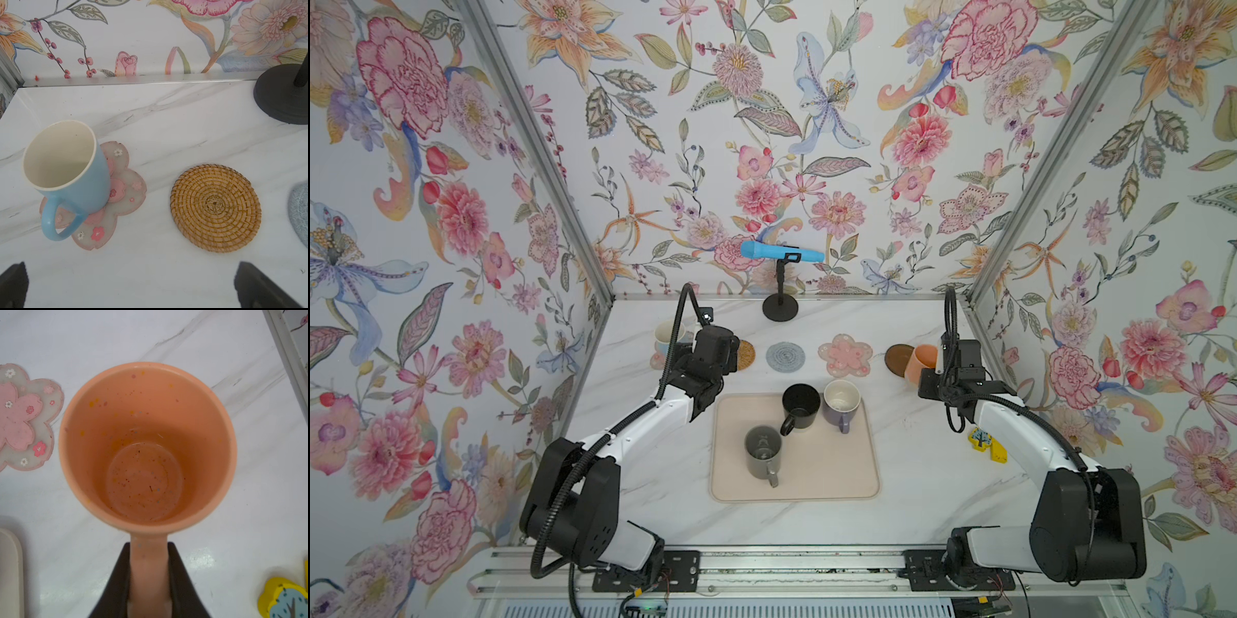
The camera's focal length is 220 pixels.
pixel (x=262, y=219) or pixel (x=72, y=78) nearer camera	pixel (x=262, y=219)
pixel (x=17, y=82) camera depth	19.1 inches
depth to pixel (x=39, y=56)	17.7 inches
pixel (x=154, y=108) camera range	15.2 inches
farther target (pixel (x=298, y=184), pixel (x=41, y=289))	pixel (x=298, y=184)
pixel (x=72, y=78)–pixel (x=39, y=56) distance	3.1 inches
